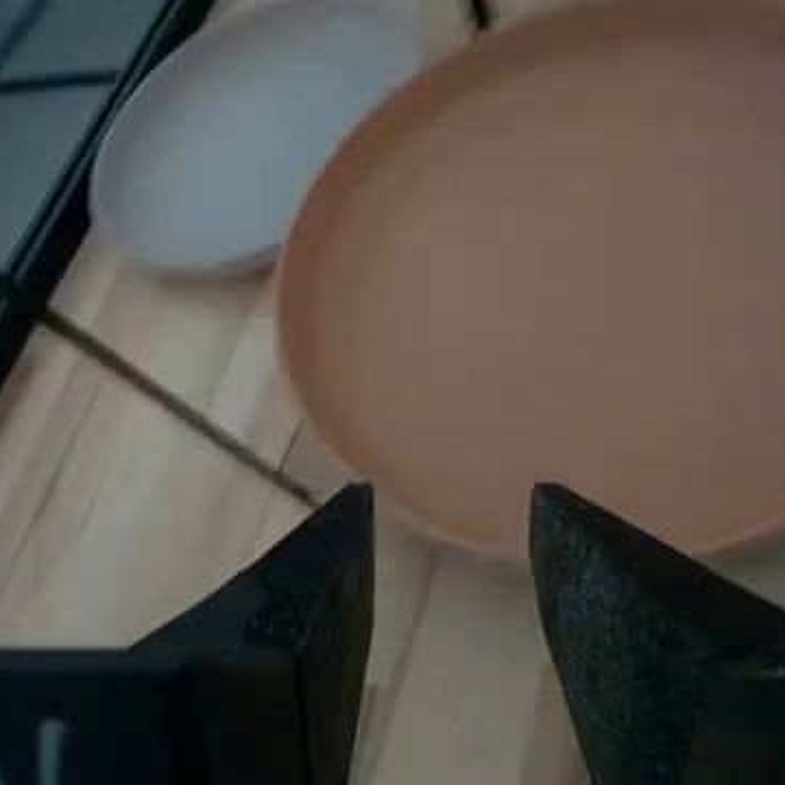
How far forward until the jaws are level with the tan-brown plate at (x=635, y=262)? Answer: 12 centimetres
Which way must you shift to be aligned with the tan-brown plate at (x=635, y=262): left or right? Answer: right
